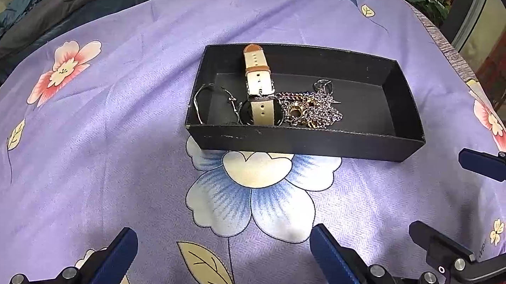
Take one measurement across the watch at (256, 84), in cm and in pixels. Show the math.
Real size ≈ 1.9 cm
Edges: (246, 85), (273, 83)
Apparent size = √((273 - 246)² + (85 - 83)²) = 27 px
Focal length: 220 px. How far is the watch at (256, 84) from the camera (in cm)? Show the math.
Depth = focal length · real size / apparent size = 220 · 1.9 / 27 = 15.5 cm
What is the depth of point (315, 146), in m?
0.159
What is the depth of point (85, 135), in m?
0.184
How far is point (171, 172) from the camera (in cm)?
18.8
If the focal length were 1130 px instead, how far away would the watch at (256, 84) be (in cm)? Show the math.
Depth = focal length · real size / apparent size = 1130 · 1.9 / 27 = 79.5 cm
